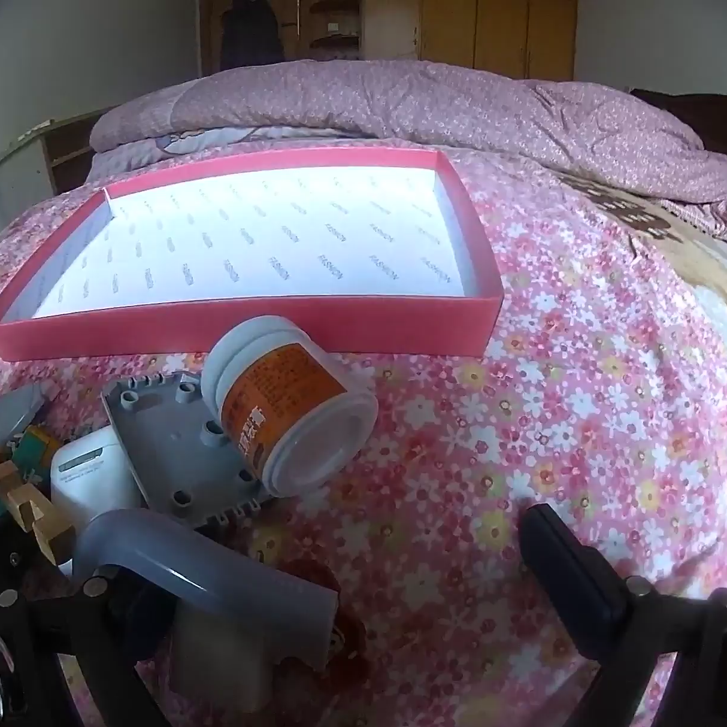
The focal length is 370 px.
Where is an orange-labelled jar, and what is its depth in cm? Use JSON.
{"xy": [284, 408], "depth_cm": 9.0}
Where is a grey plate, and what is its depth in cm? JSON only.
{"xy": [170, 444], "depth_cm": 11.0}
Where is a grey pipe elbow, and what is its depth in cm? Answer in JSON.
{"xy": [200, 575], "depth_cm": 6.6}
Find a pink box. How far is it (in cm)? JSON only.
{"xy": [157, 330], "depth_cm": 13.2}
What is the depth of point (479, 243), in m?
0.152
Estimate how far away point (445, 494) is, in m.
0.115
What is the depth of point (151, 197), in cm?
23.1
